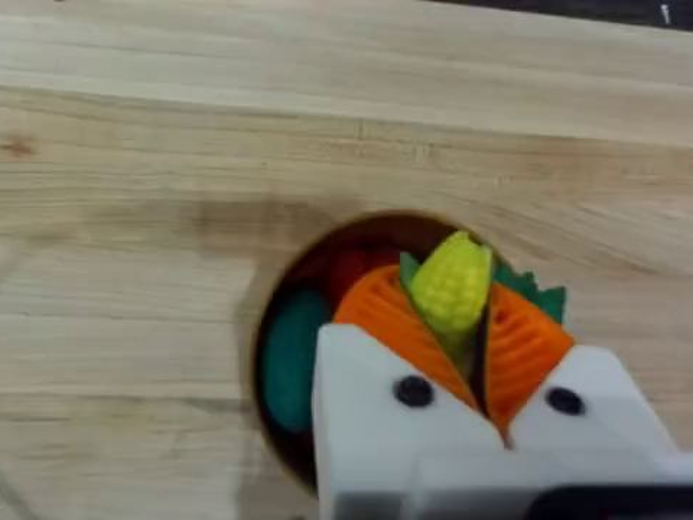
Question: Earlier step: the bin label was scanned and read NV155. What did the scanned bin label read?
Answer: NV155

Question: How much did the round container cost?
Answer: I can't tell the container's price from the photo.

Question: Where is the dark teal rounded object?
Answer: It is inside the round container on the wooden surface.

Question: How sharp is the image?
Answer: Somewhat blurry and low resolution.

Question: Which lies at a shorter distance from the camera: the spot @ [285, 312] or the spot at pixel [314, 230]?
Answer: the spot @ [285, 312]

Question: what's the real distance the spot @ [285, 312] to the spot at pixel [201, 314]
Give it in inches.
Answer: 4.2 in

